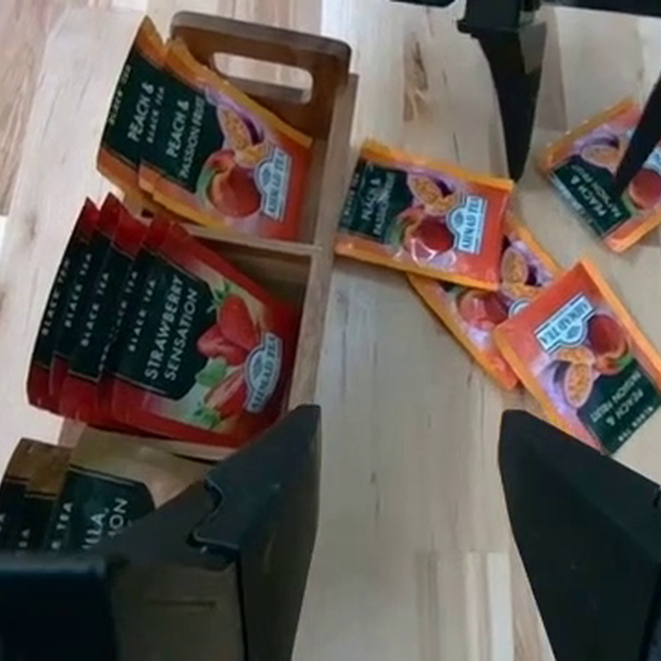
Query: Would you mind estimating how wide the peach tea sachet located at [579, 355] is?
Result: 3in
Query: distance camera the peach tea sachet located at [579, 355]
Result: 10in
